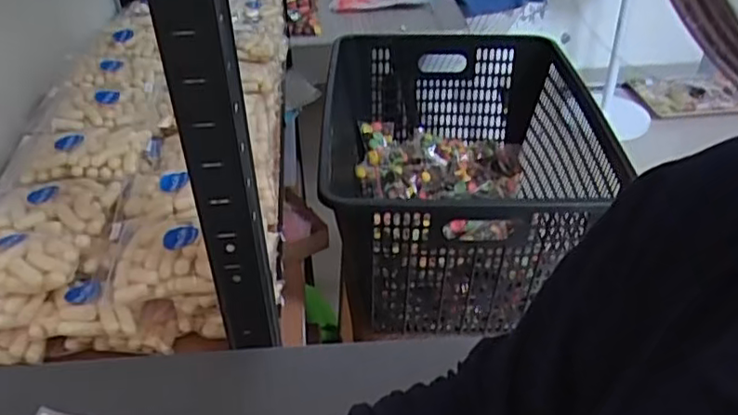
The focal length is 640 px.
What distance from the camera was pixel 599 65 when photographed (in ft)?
8.855

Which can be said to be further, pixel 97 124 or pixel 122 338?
pixel 97 124

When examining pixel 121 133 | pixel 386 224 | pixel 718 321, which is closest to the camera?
pixel 718 321

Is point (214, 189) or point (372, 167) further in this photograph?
point (372, 167)

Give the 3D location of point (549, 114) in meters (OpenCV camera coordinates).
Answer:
(0.355, -0.182, 1.259)

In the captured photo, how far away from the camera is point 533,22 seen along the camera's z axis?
2683mm

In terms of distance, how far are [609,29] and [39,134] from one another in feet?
7.777

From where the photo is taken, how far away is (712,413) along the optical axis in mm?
298

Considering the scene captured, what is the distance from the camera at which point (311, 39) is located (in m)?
1.376

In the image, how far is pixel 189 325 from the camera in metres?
0.547

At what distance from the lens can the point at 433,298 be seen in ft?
3.225

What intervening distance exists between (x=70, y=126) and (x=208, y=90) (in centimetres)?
39.2

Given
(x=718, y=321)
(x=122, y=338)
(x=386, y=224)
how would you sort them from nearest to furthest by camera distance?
(x=718, y=321) < (x=122, y=338) < (x=386, y=224)

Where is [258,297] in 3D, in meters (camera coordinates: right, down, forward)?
(-0.087, 0.071, 0.507)

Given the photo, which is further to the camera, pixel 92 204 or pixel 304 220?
pixel 304 220

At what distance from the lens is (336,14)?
142.7 centimetres

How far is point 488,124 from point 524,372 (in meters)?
1.097

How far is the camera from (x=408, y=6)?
1.488m

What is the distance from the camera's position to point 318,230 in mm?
1205

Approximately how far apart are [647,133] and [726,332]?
2.634m

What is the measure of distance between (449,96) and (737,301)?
1.091 meters

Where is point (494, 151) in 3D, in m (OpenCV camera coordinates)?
(0.268, -0.120, 1.363)

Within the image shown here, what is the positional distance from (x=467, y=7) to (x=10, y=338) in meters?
1.307
